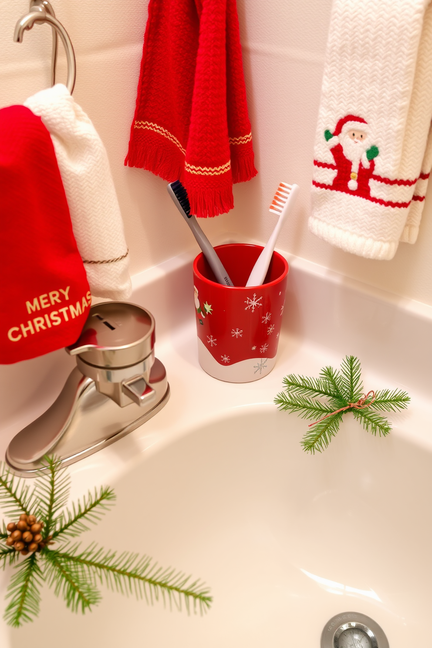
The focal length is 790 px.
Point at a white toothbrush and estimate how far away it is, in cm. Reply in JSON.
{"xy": [282, 212], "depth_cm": 63.3}
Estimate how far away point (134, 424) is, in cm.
62.3
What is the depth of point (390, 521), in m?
0.651
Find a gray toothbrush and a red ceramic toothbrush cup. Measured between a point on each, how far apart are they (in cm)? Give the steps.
Gray toothbrush: pixel (198, 232), depth ≈ 65.2 cm
Red ceramic toothbrush cup: pixel (239, 314), depth ≈ 62.9 cm
Offset across the image ≈ 7.6 cm
Depth offset = 65.2 − 62.9 = 2.3 cm
Distance = √(offset across the image² + depth offset²) = √(7.6² + 2.3²) = 7.9 cm
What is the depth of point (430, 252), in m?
0.617
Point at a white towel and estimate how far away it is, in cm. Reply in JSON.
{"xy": [86, 190], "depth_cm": 53.2}
